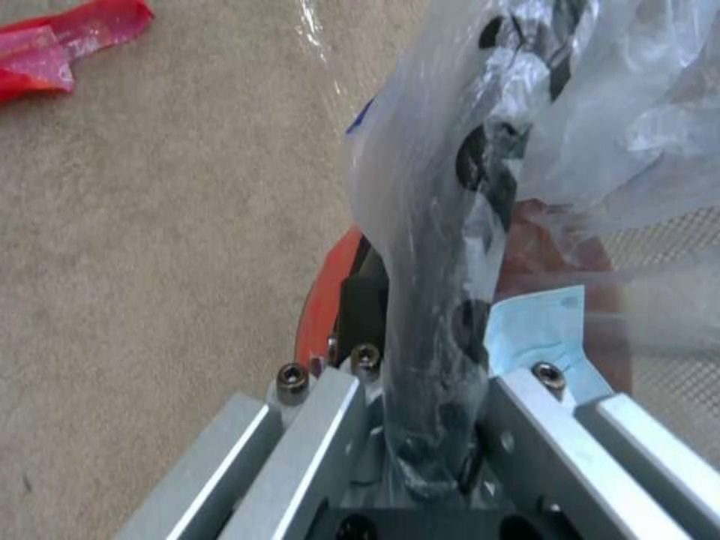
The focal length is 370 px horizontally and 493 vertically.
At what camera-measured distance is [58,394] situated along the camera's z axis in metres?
0.360

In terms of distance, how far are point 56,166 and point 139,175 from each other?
0.080 metres

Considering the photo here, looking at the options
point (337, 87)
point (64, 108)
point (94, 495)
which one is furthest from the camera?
point (337, 87)

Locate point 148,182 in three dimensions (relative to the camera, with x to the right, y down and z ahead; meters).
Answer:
(-0.249, -0.074, 0.424)

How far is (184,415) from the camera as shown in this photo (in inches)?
15.48

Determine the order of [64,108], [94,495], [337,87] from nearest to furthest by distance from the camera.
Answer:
[94,495]
[64,108]
[337,87]

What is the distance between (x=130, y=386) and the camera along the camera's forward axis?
38.1cm

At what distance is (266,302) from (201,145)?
0.553 ft

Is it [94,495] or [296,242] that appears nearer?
[94,495]

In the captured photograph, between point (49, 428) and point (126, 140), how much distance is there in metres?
0.243

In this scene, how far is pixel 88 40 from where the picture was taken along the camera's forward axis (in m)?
0.423

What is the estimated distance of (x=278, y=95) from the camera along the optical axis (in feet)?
1.638

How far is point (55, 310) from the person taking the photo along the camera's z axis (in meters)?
0.372

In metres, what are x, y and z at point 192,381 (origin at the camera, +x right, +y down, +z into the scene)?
(-0.187, 0.095, 0.401)

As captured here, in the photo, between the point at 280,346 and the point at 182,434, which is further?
the point at 280,346

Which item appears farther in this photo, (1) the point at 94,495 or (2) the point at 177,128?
(2) the point at 177,128

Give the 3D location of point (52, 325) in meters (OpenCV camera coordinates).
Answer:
(-0.317, 0.045, 0.369)

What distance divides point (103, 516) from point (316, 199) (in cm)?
34.6

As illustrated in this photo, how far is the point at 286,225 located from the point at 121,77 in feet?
0.774

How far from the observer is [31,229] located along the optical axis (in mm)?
378

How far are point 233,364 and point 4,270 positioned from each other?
9.26 inches

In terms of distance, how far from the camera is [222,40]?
1.599ft

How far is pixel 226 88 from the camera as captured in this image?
18.77 inches
